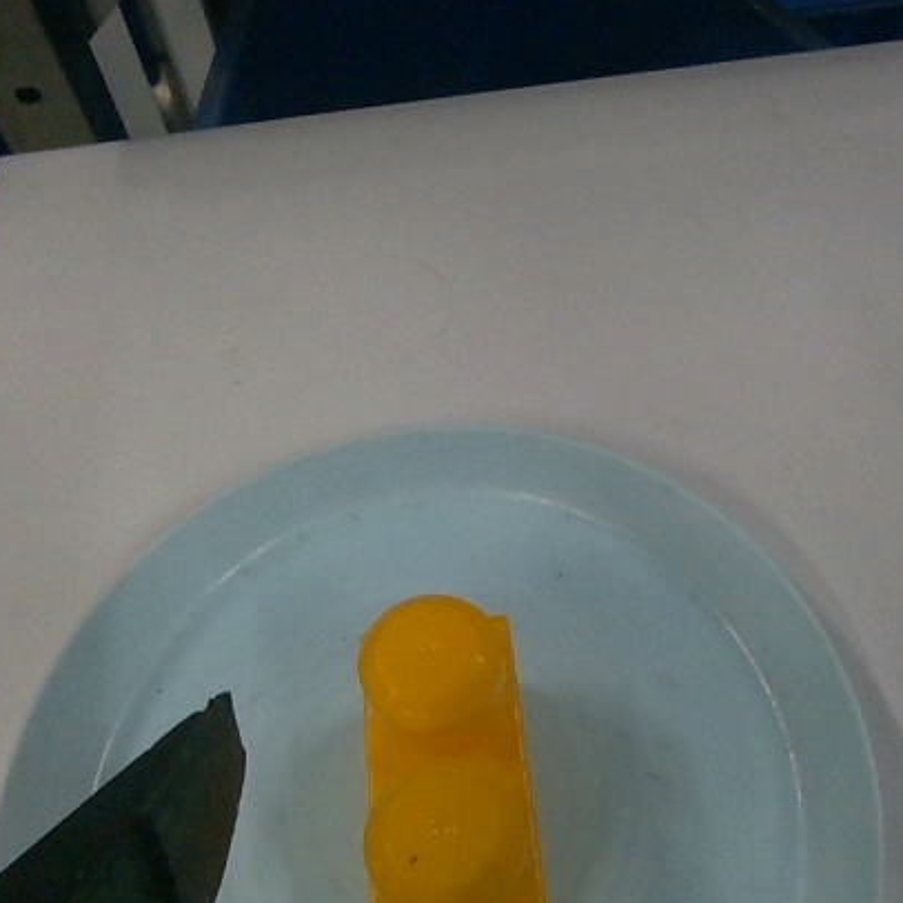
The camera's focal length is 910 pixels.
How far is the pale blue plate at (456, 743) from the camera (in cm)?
19.8
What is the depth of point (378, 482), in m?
0.24
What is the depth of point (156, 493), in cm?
25.3
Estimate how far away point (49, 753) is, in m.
0.20
